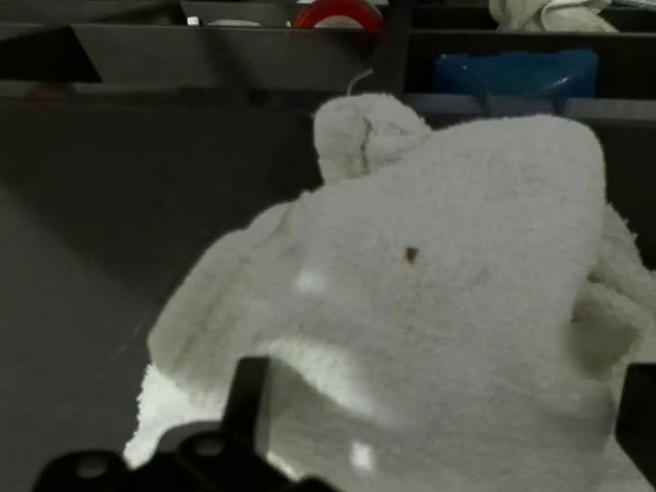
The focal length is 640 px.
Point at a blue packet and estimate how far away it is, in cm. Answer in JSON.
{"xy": [555, 75], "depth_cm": 44.3}
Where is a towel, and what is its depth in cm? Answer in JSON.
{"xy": [446, 298], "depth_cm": 15.2}
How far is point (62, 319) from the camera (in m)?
0.252
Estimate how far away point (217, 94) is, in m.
0.211
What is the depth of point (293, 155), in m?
0.210
